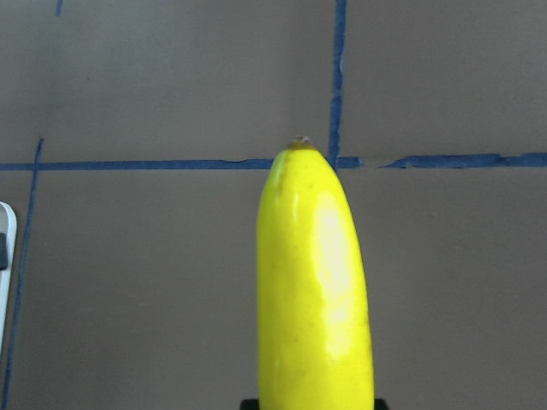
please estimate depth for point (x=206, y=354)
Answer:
Approximately 375 millimeters.
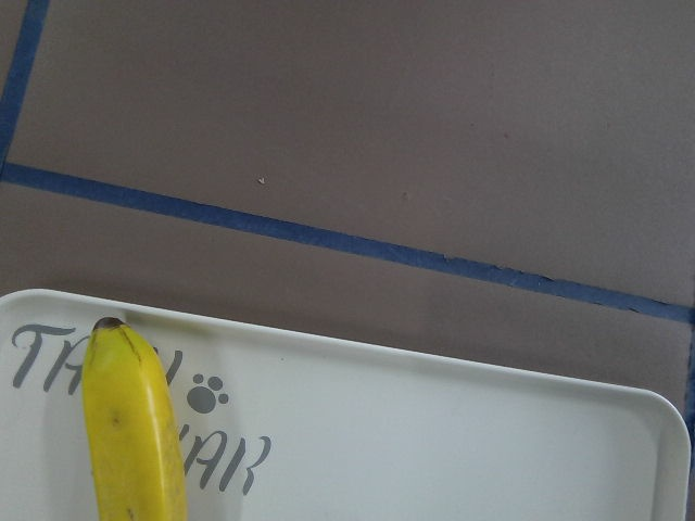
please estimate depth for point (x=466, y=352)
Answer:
Approximately 278 millimeters.
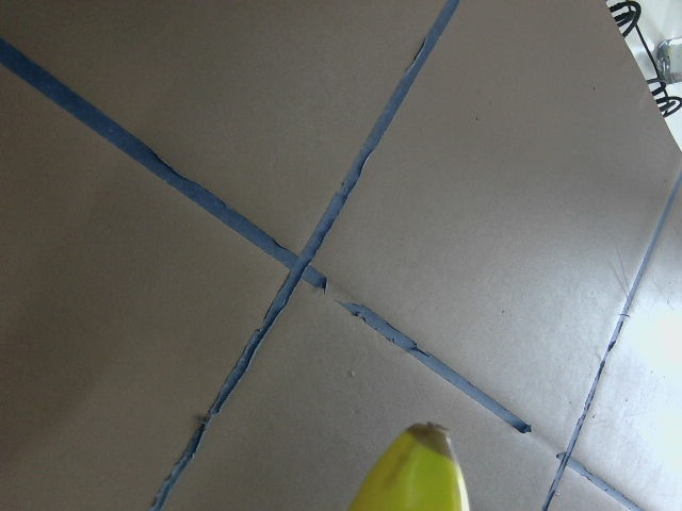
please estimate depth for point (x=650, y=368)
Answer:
Approximately 619 millimeters.
